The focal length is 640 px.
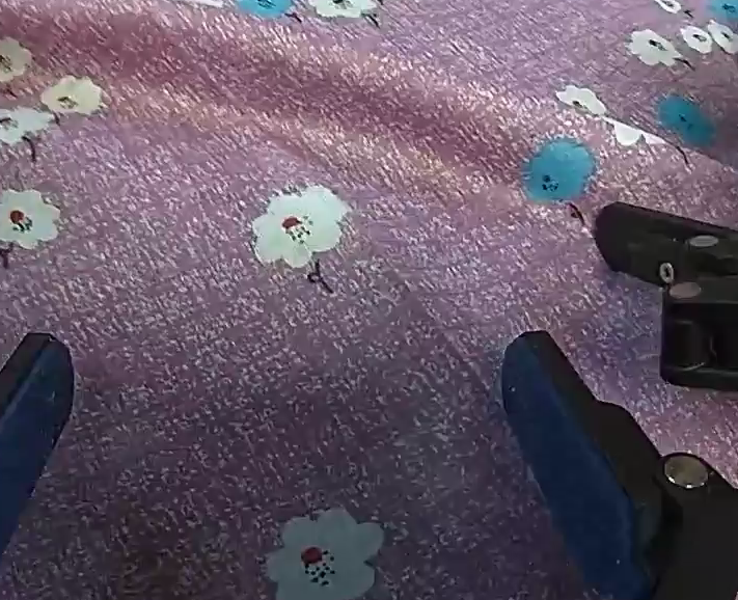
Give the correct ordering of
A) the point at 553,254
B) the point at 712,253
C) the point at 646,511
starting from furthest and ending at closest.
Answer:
the point at 553,254 > the point at 712,253 > the point at 646,511

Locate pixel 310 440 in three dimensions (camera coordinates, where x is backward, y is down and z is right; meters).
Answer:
(-0.147, 0.033, -0.013)

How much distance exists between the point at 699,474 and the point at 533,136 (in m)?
0.12

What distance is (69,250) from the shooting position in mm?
166

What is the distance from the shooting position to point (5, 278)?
160mm

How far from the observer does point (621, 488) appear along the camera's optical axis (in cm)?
7.8

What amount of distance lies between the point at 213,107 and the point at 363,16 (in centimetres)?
7.3

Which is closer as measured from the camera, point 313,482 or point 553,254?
point 313,482

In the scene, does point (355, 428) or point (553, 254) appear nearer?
point (355, 428)

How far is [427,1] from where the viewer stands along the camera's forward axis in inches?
9.09

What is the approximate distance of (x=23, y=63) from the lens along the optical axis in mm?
190

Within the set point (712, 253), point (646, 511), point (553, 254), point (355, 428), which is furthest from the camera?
point (553, 254)

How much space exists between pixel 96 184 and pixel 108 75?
0.146ft

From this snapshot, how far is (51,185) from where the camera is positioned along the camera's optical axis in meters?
0.18

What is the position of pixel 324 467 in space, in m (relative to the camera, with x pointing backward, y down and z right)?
(-0.143, 0.039, -0.009)

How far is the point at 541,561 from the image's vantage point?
13.3cm

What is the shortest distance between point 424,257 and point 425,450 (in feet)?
0.17

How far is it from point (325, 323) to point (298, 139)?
0.06 meters

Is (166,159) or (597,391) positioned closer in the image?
(597,391)

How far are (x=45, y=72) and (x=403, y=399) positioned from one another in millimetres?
162

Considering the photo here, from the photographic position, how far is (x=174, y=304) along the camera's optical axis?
161mm

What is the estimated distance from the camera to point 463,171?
0.18m

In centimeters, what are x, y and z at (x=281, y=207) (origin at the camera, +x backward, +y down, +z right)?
(-17.6, -2.6, -2.4)
